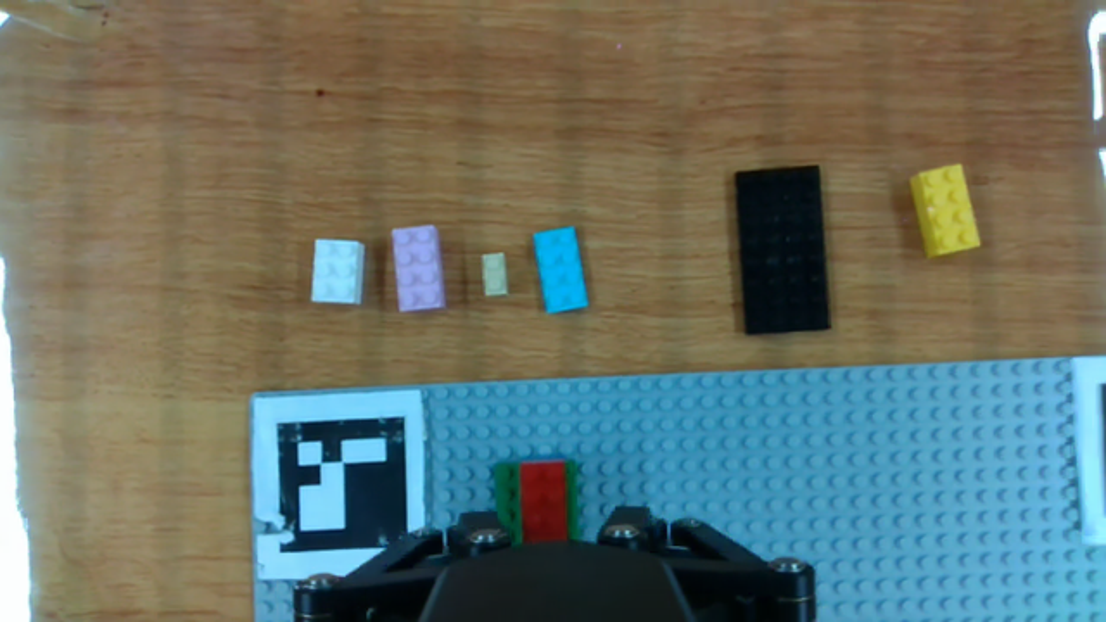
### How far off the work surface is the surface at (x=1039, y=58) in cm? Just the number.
0.0

